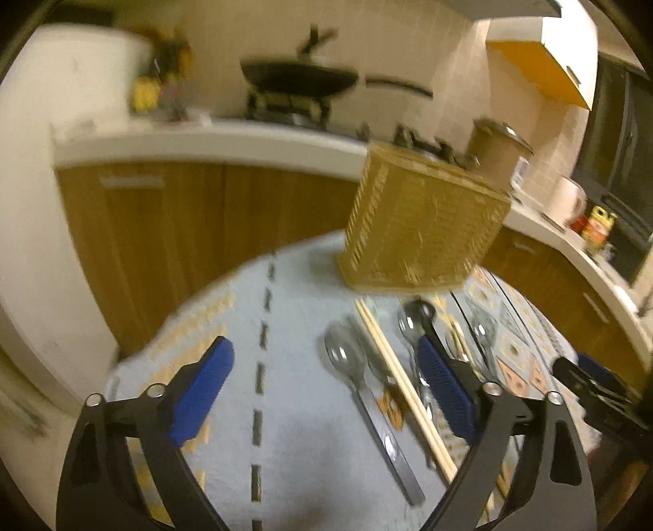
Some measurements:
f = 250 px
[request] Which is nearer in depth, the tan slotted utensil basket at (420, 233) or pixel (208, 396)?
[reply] pixel (208, 396)
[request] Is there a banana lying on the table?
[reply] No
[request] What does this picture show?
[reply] A gripper with blue pads reaches over a patterned tabletop holding spoons, chopsticks and a tan basket, with a kitchen counter and stove behind it.
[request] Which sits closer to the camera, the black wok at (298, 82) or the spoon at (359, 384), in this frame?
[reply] the spoon
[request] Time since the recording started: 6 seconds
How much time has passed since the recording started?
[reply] 6 seconds
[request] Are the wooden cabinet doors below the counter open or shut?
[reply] Shut
